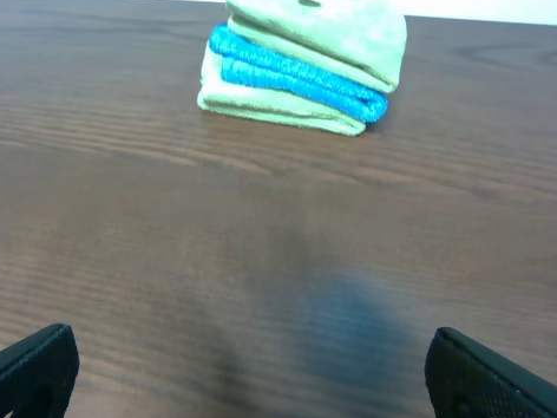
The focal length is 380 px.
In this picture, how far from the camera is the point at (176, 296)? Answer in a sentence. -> The picture puts the point at (176, 296) at a depth of 238mm.
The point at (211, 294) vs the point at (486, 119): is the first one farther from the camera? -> no
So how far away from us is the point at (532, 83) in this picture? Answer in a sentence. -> From where the picture was taken, the point at (532, 83) is about 435mm away.
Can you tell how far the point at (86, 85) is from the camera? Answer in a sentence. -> From the look of it, the point at (86, 85) is 394mm from the camera.
